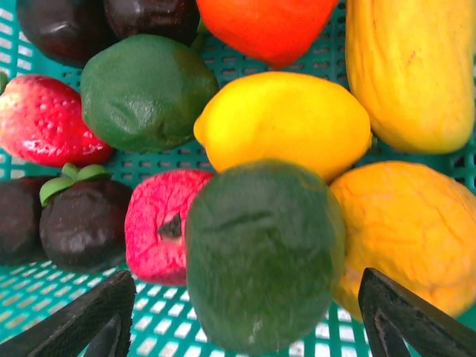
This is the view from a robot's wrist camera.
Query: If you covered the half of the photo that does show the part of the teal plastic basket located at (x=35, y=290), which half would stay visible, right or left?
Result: right
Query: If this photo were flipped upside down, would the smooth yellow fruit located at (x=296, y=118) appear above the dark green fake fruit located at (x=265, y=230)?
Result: no
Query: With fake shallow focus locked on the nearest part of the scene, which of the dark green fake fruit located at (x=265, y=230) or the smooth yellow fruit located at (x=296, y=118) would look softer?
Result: the smooth yellow fruit
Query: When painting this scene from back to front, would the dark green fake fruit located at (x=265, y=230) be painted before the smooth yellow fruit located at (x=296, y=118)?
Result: no
